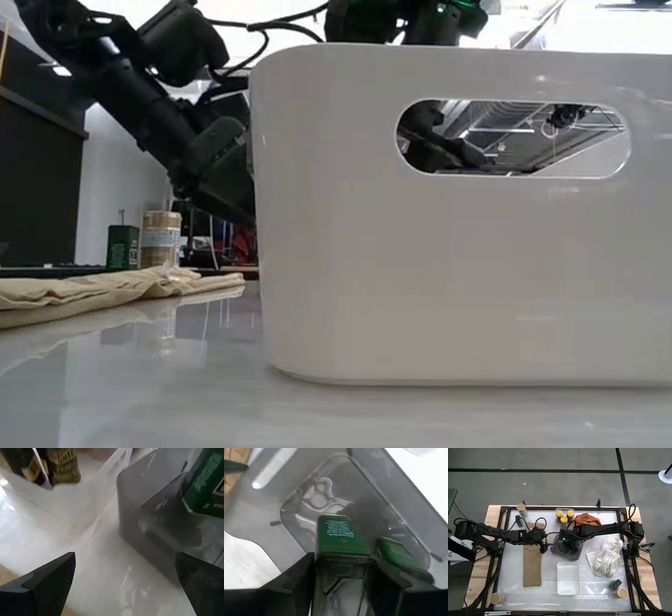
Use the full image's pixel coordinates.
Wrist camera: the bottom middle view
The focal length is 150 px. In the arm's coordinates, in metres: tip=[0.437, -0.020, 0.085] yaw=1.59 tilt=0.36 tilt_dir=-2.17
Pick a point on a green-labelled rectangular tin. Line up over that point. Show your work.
Green-labelled rectangular tin: pixel (340, 543)
Going straight down, the gripper lands at: (340, 558)
Offset right in the image ≈ 0.003 m
Offset up in the image ≈ 0.015 m
Image right, in the arm's axes = (cos(yaw), sin(yaw)) = (cos(1.59), sin(1.59)) = (-0.019, 1.000)
Image up, in the arm's axes = (-sin(yaw), cos(yaw)) = (-1.000, -0.019)
Move = offset right · image right + offset up · image up = 0.003 · (-0.019, 1.000) + 0.015 · (-1.000, -0.019) = (-0.015, 0.003) m
Target = tip + move = (0.437, -0.020) + (-0.015, 0.003) = (0.422, -0.017) m
Length of the move = √((-0.015)² + 0.003²) = 0.015 m
Lined up already (within 0.02 m)? 0.015 < 0.02, so yes
